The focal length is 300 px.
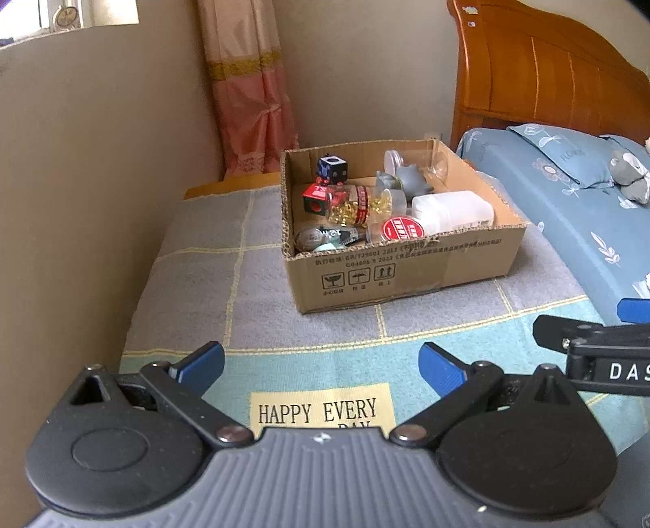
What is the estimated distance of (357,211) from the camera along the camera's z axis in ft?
1.10

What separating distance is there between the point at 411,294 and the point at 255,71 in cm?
77.2

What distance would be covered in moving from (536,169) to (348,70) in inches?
31.23

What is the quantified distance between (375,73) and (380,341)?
1.16 m

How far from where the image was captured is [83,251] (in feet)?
0.95

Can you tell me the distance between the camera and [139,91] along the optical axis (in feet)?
1.32

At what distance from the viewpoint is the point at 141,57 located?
0.38 meters

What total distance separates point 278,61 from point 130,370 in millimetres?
923

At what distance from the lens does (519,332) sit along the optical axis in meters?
0.26

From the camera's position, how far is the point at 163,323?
0.30 m

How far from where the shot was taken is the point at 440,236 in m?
0.25

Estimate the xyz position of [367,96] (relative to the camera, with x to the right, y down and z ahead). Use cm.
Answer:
(19.1, -72.9, 108.7)

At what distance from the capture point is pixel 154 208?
1.604 feet

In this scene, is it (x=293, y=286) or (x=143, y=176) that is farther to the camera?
(x=143, y=176)

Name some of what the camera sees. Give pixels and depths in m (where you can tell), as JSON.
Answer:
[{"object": "cloth-covered bench", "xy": [243, 293], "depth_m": 0.328}, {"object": "clear glass", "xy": [437, 162]}, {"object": "white plastic bottle", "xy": [454, 211], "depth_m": 0.305}, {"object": "cardboard box", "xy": [406, 267], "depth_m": 0.276}]

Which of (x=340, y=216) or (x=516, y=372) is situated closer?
(x=516, y=372)

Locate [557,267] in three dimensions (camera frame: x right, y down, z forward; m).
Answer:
(0.320, -0.007, 0.318)

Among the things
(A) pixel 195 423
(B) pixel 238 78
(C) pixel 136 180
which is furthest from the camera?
(B) pixel 238 78
